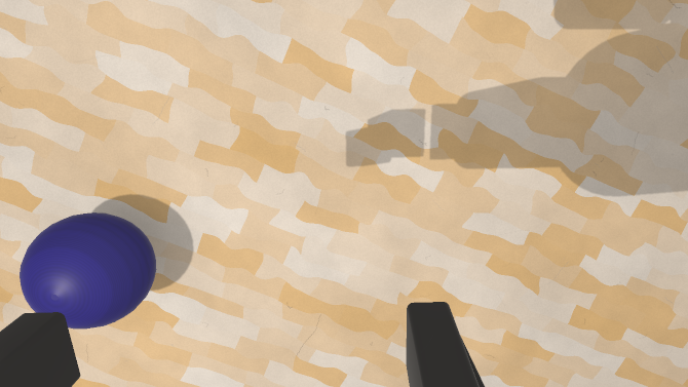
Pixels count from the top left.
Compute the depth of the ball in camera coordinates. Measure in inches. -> The depth is 8 inches.
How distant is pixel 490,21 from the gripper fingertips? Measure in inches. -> Close to 8 inches.
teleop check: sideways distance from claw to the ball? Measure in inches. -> 4 inches to the left to line up with the ball.
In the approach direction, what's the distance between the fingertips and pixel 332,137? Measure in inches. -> Something like 6 inches.
